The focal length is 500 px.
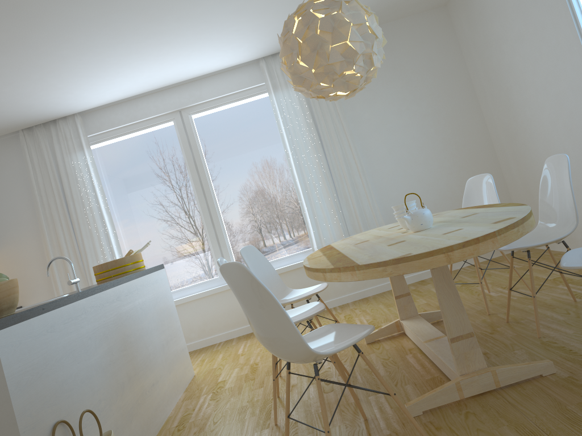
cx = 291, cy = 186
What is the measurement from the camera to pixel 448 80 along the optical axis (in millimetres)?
5338

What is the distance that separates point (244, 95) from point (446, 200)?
2.41 metres

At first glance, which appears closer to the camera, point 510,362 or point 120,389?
point 510,362

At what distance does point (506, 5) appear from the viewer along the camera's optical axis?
4.23 m

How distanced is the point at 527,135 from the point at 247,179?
276cm

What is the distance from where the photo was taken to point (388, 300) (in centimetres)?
474

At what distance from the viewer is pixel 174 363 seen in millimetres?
3714

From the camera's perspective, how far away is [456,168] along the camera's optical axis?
5273 mm

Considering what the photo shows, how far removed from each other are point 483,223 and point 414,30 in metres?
3.71

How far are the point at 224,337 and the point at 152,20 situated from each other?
3.15m

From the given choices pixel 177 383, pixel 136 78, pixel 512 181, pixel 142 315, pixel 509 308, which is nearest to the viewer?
pixel 509 308

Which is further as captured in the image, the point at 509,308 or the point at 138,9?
the point at 138,9

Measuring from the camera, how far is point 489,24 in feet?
15.1

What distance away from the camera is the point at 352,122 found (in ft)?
17.4

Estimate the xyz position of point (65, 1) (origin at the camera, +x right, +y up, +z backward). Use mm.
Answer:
(-1408, 1156, -3143)

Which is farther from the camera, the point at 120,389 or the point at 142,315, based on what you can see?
the point at 142,315

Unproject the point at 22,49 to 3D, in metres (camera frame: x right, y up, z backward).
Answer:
(-1.91, 0.98, -3.57)

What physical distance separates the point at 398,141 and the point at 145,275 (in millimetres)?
2961

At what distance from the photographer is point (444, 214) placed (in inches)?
130

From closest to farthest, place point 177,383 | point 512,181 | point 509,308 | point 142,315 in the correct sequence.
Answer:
1. point 509,308
2. point 142,315
3. point 177,383
4. point 512,181

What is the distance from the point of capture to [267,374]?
352cm

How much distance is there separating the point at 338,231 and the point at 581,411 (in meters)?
3.32

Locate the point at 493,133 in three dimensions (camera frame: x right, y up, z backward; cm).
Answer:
(209, 55, -520)
